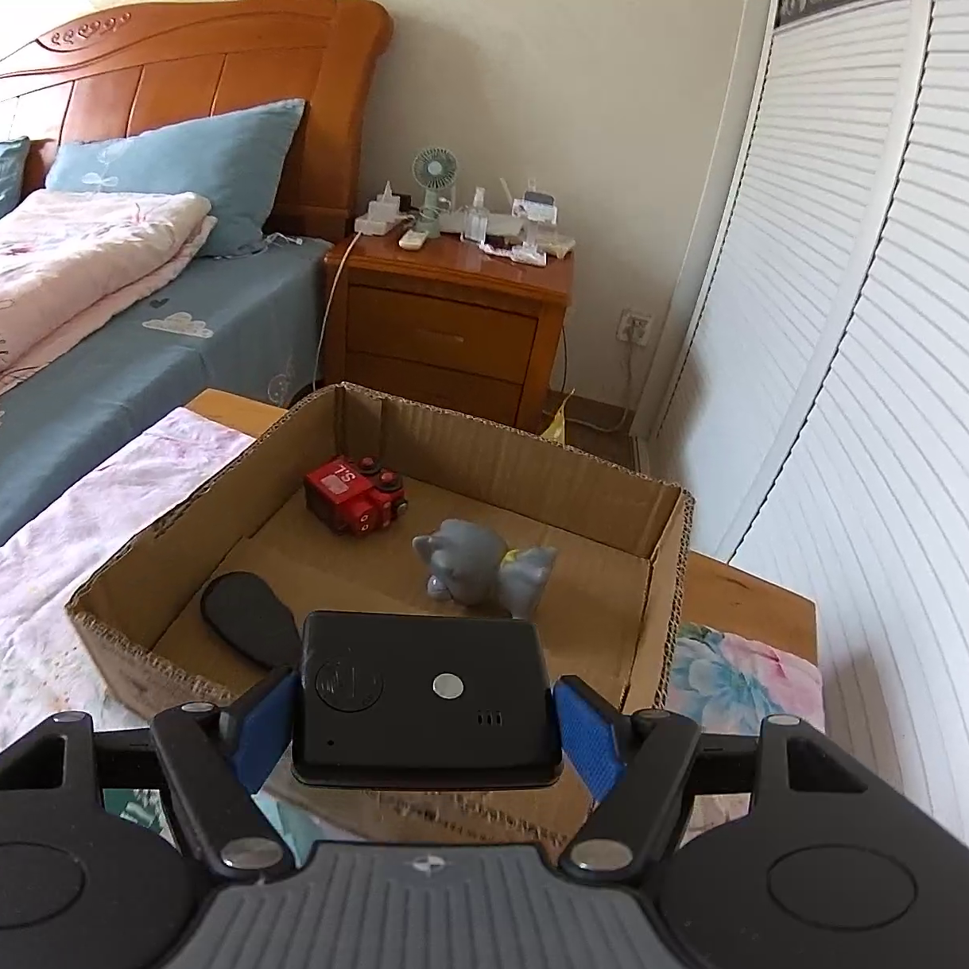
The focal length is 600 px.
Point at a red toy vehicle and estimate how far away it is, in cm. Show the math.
Pixel: (354, 498)
Edge pixels: (305, 496), (406, 496)
Size in pixels = 406 - 305 = 101 px
True size ≈ 6.4 cm
Distance = focal length × true size / size in pixels = 600 × 6.4 / 101 = 38.0 cm
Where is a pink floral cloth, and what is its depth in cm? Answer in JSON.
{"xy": [12, 605], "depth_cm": 31.5}
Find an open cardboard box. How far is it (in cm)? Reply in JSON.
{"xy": [676, 573], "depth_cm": 29.1}
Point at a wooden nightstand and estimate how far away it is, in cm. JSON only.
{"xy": [449, 319], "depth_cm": 107.6}
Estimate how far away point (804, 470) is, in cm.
59.4
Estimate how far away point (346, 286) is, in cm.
107.0
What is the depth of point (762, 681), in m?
0.33
